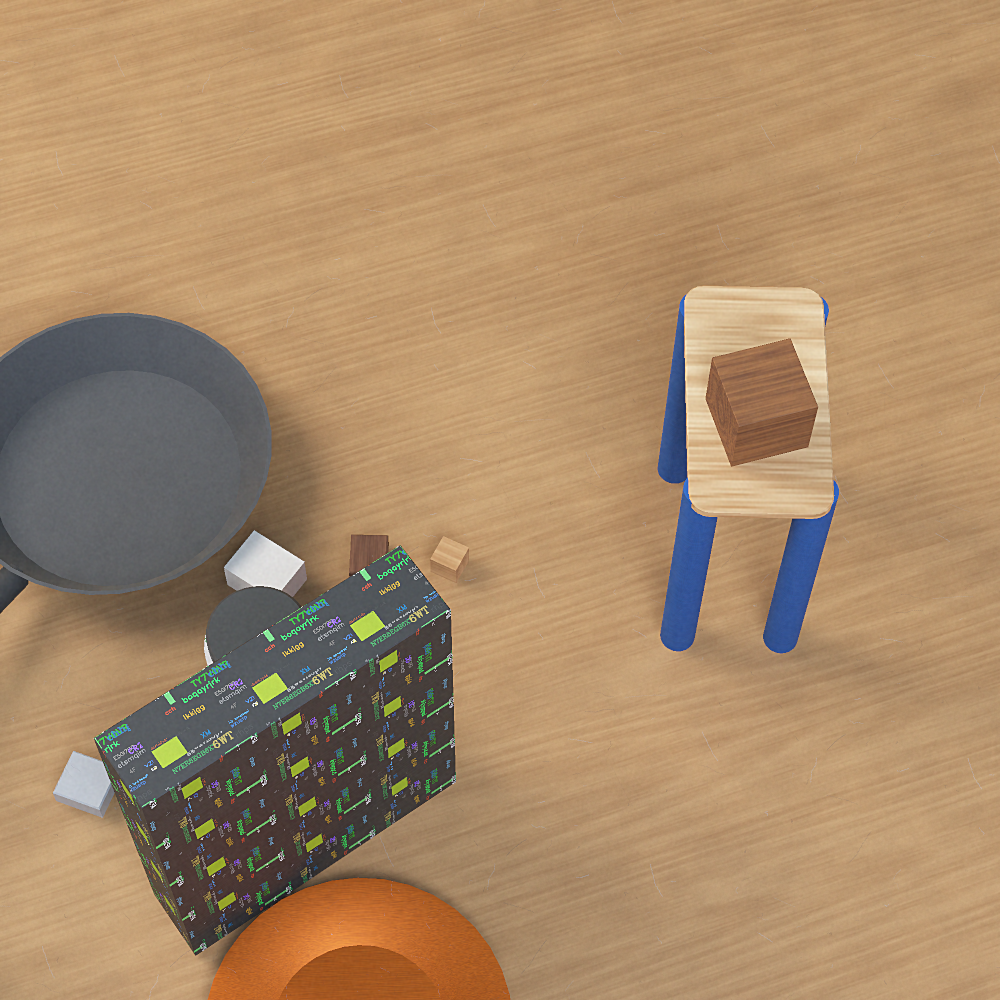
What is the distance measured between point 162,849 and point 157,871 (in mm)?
82

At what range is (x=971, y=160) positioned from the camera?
6.333ft

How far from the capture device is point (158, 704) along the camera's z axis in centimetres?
138.8

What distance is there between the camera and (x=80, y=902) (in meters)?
1.630

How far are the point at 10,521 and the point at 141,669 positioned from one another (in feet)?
0.523

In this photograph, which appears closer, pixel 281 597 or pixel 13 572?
pixel 281 597

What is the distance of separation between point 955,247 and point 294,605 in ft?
2.125

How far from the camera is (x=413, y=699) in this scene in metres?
1.496

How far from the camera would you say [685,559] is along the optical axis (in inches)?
62.68

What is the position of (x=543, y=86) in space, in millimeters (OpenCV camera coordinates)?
(36, -345, 1963)

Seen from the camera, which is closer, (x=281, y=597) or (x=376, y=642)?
(x=376, y=642)

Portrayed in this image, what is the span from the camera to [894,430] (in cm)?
181.0

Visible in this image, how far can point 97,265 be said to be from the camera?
1877 mm

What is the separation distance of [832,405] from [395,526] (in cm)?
35.2

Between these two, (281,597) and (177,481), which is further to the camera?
(177,481)

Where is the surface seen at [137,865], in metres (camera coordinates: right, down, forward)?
(-0.253, 0.255, 1.643)

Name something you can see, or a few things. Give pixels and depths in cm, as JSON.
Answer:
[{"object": "box", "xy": [289, 749], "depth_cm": 143.0}, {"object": "block", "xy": [85, 785], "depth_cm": 165.2}]

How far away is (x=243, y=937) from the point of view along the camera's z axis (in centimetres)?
160.4
